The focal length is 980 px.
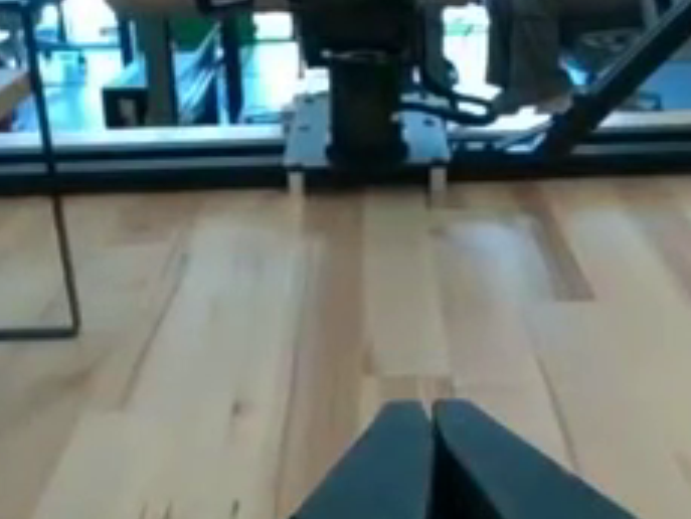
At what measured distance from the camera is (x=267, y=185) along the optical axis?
0.78 m

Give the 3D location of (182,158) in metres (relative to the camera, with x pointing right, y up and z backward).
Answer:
(-0.137, 0.085, -0.822)

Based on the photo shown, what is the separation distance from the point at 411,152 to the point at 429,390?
12.88 inches

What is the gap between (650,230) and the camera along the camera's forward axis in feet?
2.17

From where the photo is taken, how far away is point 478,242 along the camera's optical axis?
0.65m

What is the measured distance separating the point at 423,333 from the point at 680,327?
0.14 m

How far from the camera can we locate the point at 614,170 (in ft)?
2.55

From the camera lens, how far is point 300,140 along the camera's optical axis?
0.80 m

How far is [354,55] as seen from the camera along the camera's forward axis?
740mm

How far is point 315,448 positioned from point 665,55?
46.2 centimetres

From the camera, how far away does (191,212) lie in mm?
720

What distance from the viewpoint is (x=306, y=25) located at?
0.73 metres

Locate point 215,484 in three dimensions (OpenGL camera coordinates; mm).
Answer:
(-55, -95, -409)

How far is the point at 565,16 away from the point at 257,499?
2855 millimetres

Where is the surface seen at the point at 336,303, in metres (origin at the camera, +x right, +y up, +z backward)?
(-0.006, -0.026, -0.573)

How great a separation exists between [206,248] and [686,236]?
0.32 metres

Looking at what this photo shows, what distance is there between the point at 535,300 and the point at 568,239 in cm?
10.4

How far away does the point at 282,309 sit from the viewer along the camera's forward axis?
0.57 metres
